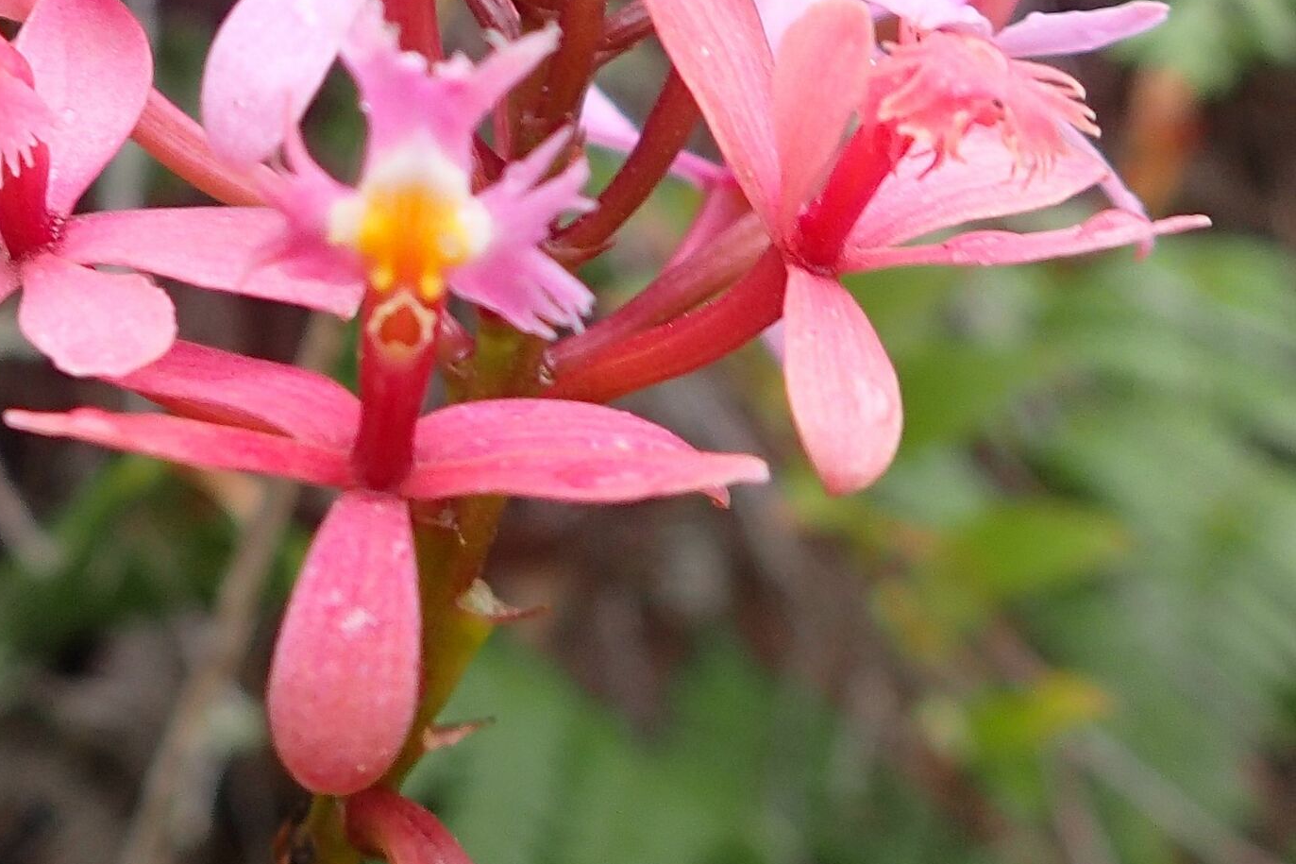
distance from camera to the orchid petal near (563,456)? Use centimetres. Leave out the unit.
9.2
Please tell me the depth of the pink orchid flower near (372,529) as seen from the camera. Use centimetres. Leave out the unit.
9.4
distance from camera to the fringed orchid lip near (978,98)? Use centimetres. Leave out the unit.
10.3
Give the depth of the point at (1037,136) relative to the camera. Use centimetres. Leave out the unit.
10.5
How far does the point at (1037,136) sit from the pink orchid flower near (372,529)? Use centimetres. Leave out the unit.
3.3
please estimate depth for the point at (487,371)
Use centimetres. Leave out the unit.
10.5
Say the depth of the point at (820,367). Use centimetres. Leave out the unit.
9.8
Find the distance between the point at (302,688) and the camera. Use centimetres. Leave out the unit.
9.0
